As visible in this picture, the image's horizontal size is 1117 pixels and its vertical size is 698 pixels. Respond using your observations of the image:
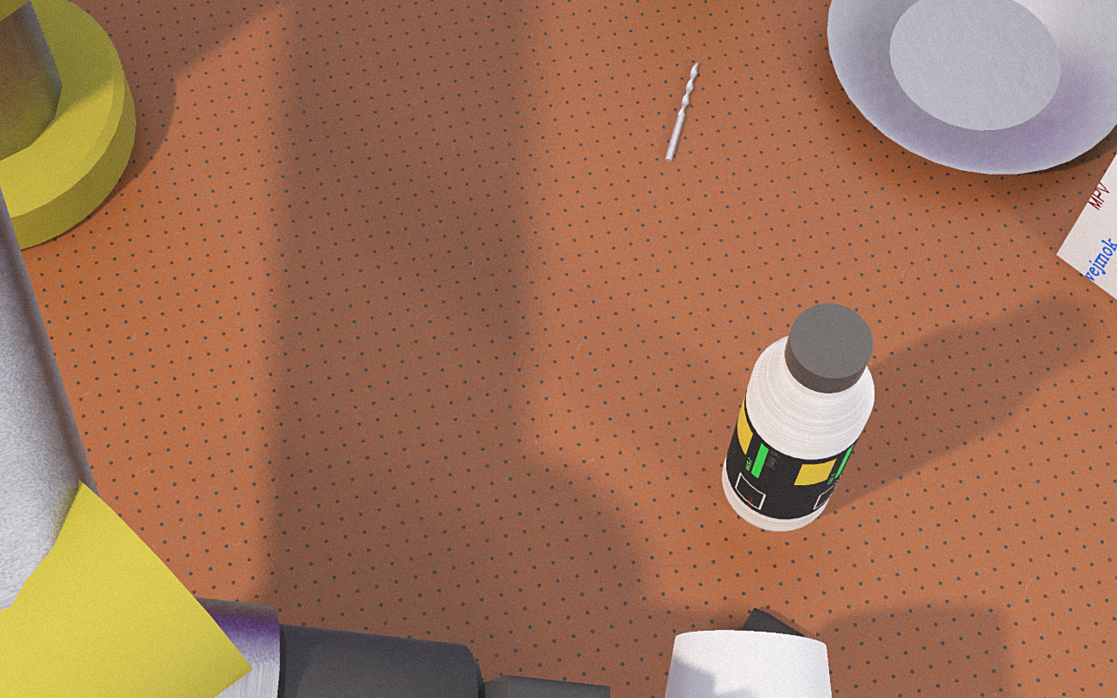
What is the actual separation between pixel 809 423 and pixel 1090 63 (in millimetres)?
299

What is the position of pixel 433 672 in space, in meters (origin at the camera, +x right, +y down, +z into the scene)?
(-0.040, 0.103, 0.549)

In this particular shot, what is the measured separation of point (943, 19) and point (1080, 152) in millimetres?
100

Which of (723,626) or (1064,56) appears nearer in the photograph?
(723,626)

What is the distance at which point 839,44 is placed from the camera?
2.690 feet

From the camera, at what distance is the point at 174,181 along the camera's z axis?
2.612 ft

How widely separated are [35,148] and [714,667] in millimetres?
387

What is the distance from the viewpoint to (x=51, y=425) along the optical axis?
51.7 cm

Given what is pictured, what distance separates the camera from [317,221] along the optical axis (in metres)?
0.789

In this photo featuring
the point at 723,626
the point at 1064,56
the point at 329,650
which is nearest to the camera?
the point at 329,650

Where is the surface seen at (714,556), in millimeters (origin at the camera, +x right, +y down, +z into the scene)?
(66, 87, 725)

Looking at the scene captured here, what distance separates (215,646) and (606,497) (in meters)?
0.256

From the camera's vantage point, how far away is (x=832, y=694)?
2.299ft

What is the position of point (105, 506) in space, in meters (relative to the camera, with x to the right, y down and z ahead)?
(-0.135, 0.047, 0.512)

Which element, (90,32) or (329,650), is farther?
(90,32)

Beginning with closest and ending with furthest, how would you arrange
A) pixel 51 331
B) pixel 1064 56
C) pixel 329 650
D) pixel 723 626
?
1. pixel 329 650
2. pixel 723 626
3. pixel 51 331
4. pixel 1064 56

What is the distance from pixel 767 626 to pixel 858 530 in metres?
0.062

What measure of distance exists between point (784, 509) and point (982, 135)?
0.736 feet

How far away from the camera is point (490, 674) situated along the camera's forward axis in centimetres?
70.0

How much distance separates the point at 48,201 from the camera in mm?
754

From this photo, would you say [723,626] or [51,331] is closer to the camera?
[723,626]

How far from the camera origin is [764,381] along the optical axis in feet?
2.117

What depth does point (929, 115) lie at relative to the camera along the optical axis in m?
0.818
